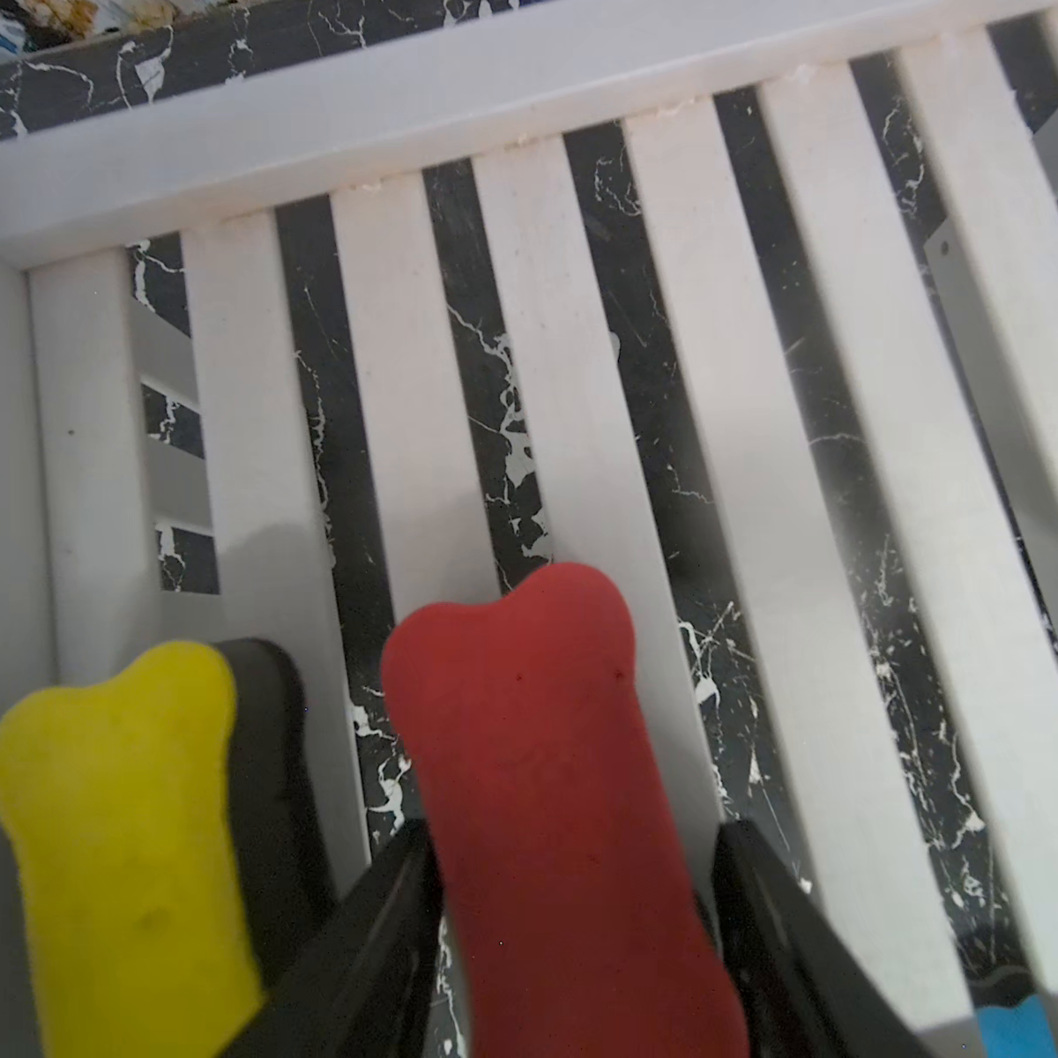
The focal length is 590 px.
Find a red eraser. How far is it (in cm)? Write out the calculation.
Pixel: (534, 725)
Endpoints: (441, 869), (668, 805)
Apparent size = sqrt((668 - 441)^2 + (869 - 805)^2) = 236 px
Real size ≈ 3.2 cm
Depth = focal length * real size / apparent size = 590 * 3.2 / 236 = 8.0 cm
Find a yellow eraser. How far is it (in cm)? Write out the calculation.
Pixel: (122, 824)
Endpoints: (19, 866), (233, 846)
Apparent size = sqrt((233 - 19)^2 + (866 - 846)^2) = 215 px
Real size ≈ 3.0 cm
Depth = focal length * real size / apparent size = 590 * 3.0 / 215 = 8.2 cm
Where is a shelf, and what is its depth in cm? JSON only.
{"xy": [791, 459], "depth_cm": 10.8}
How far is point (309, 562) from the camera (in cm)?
10.8
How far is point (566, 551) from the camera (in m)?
0.107
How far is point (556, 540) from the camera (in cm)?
10.7
